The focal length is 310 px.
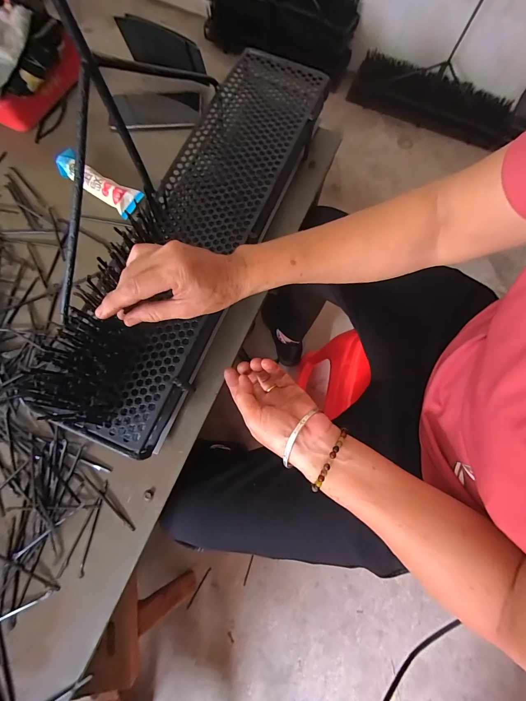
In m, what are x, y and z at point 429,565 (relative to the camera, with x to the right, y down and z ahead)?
(0.144, 0.186, 0.265)

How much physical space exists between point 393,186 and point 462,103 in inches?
17.09

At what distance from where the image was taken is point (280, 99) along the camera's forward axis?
18.12 inches

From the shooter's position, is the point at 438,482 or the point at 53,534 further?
the point at 53,534

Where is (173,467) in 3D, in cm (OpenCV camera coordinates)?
(-11.8, 15.5, 40.7)

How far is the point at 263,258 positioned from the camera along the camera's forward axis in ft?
0.997

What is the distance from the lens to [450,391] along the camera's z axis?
1.088ft

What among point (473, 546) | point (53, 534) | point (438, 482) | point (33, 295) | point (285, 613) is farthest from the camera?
point (285, 613)

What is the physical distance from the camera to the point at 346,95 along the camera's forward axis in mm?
1342

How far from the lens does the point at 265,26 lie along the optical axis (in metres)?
1.244

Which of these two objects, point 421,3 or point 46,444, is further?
point 421,3

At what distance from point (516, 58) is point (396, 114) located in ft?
1.317

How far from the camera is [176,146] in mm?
546

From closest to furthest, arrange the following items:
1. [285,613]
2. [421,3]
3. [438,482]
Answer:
[438,482] → [285,613] → [421,3]

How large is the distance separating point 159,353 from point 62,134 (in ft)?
1.583

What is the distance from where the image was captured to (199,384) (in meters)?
0.427

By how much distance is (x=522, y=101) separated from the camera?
3.954ft

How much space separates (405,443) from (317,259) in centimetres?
28.0

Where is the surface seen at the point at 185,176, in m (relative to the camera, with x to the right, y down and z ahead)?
(-0.108, -0.243, 0.428)

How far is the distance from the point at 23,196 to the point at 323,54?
1.323m

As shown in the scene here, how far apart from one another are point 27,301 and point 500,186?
577mm

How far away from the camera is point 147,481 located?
405 mm

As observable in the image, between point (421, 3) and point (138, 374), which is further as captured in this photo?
point (421, 3)
